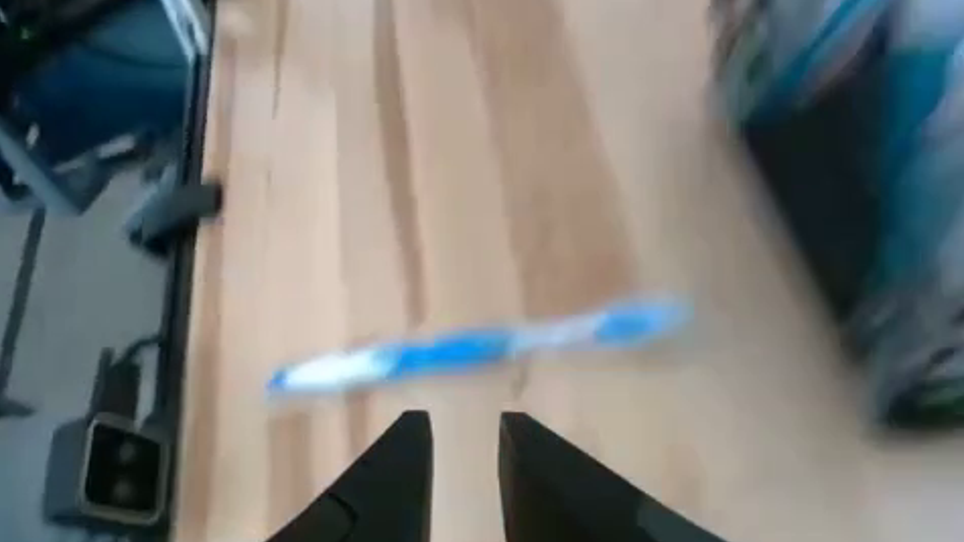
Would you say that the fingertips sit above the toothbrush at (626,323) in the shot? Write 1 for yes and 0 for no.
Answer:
0
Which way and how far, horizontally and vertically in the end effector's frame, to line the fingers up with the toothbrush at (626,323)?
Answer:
right by 3.0 in, then down by 1.3 in
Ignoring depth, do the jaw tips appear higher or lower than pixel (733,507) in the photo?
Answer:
higher
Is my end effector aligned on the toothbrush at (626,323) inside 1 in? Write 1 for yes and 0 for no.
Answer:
0
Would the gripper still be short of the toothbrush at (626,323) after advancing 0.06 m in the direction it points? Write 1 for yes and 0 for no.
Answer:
1
